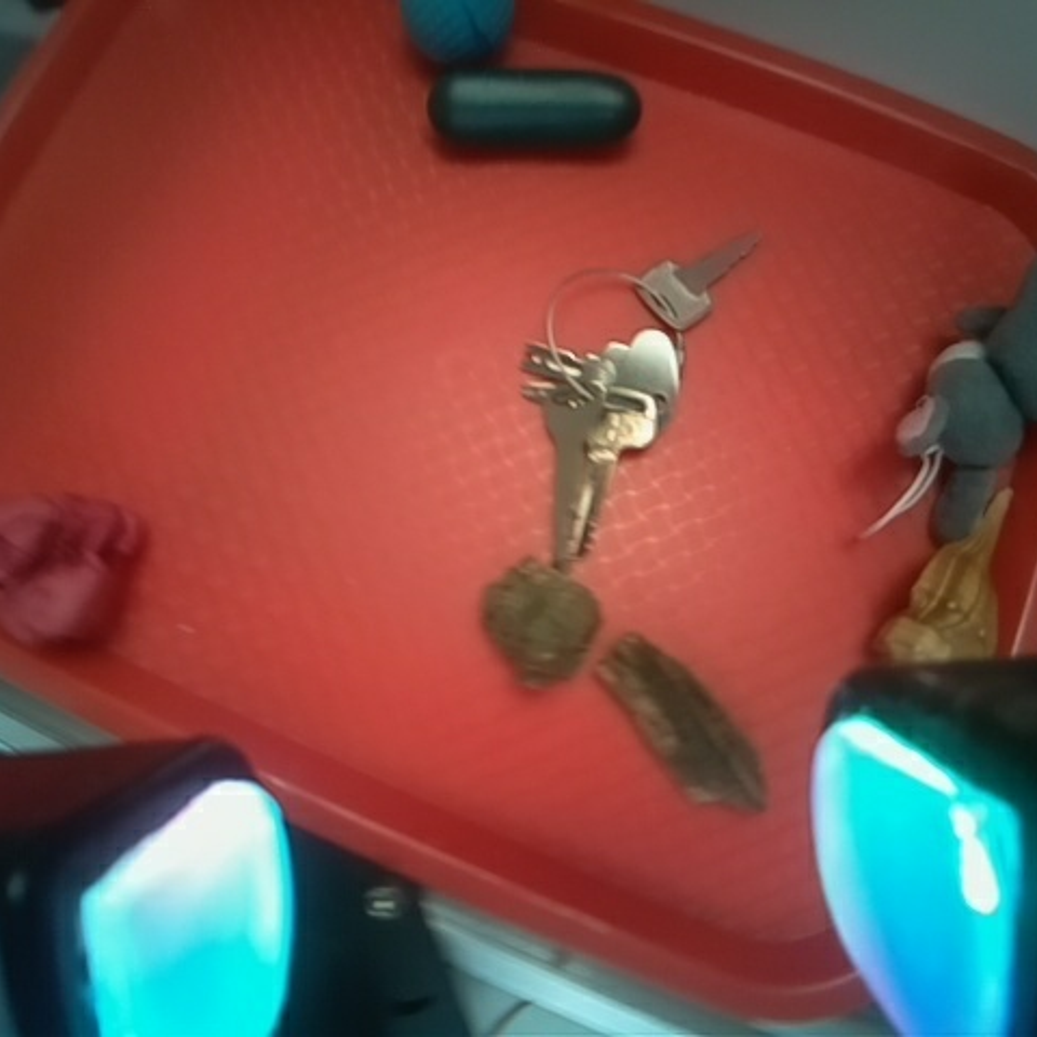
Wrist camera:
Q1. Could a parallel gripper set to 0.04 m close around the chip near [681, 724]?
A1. yes

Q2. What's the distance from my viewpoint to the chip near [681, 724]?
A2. 20.9 cm

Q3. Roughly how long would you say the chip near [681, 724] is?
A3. 6.3 cm

